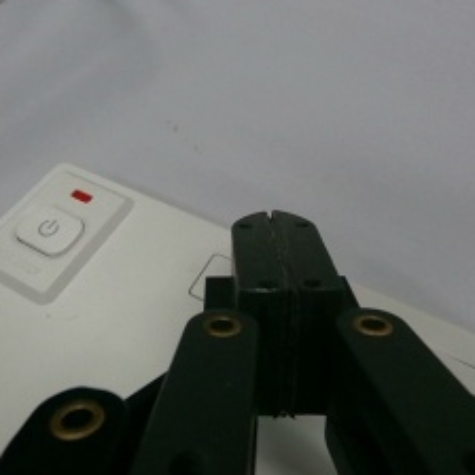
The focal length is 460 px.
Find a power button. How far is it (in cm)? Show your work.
Position in the image: (47, 227)
Edges: (39, 251), (59, 211)
Size in the image = √((59 - 39)² + (251 - 211)²) = 45 px
Actual size ≈ 1.3 cm
Distance = focal length × actual size / size in the image = 460 × 1.3 / 45 = 13.3 cm
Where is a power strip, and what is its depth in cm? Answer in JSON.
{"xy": [54, 312], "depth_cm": 11.2}
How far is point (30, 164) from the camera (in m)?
0.180
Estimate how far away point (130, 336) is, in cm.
10.8
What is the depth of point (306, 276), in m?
0.080
